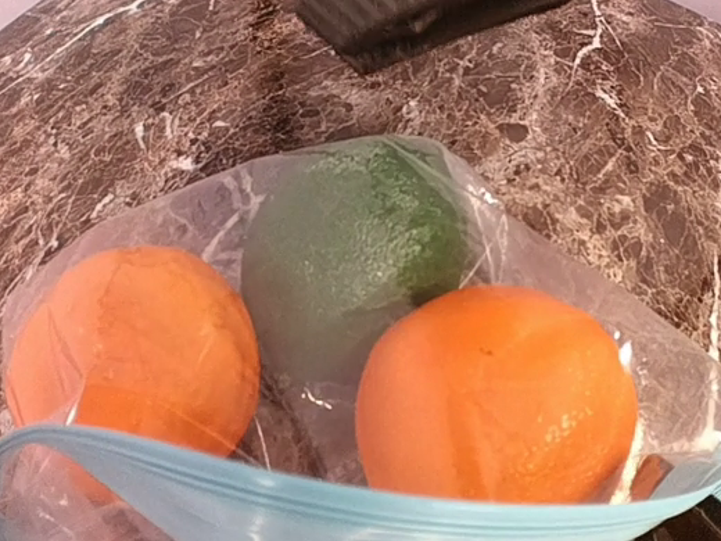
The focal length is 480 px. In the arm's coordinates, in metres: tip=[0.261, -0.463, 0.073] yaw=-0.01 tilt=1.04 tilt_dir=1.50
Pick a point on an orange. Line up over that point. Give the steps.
Orange: pixel (498, 391)
Spot straight below the gripper: (437, 492)
Error right in the image ≈ 0.013 m
Error up in the image ≈ 0.020 m
Image right, in the arm's axes = (cos(yaw), sin(yaw)) = (cos(-0.01), sin(-0.01)) = (1.000, -0.010)
Image up, in the arm's axes = (-sin(yaw), cos(yaw)) = (0.010, 1.000)
Move = error right × image right + error up × image up = 0.013 × (1.000, -0.010) + 0.020 × (0.010, 1.000) = (0.013, 0.020) m
Target = tip + move = (0.261, -0.463) + (0.013, 0.020) = (0.274, -0.443) m
Distance to move = √(0.013² + 0.020²) = 0.024 m
Lined up to begin with (within 0.02 m)? 0.024 ≥ 0.02, so no
